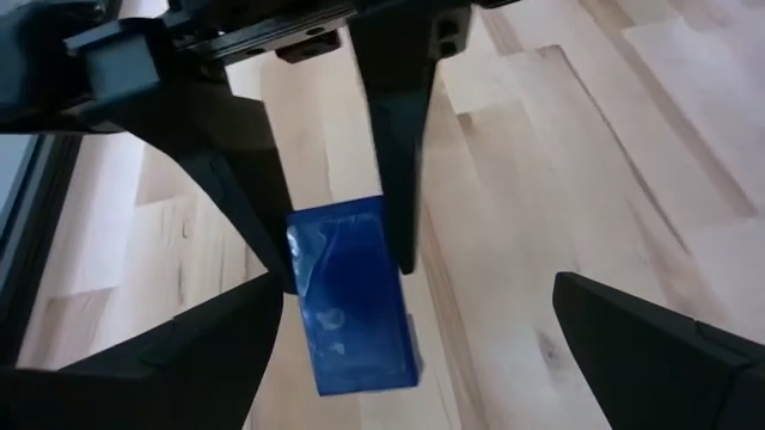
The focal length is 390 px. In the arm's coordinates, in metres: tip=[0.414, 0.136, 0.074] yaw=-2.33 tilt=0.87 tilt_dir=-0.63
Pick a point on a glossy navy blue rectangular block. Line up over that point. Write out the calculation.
Glossy navy blue rectangular block: at (362, 348)
Spot straight below the gripper: (434, 348)
Error right in the picture ≈ -0.020 m
Error up in the picture ≈ -0.014 m
Picture right, in the arm's axes = (cos(yaw), sin(yaw)) = (cos(-2.33), sin(-2.33)) = (-0.688, -0.725)
Picture up, in the arm's axes = (-sin(yaw), cos(yaw)) = (0.725, -0.688)
Move = error right × picture right + error up × picture up = -0.020 × (-0.688, -0.725) + (-0.014) × (0.725, -0.688) = (0.004, 0.024) m
Target = tip + move = (0.414, 0.136) + (0.004, 0.024) = (0.418, 0.160) m
Length of the move = √(0.004² + 0.024²) = 0.024 m
Lined up already (within 0.02 m)? 0.024 ≥ 0.02, so no
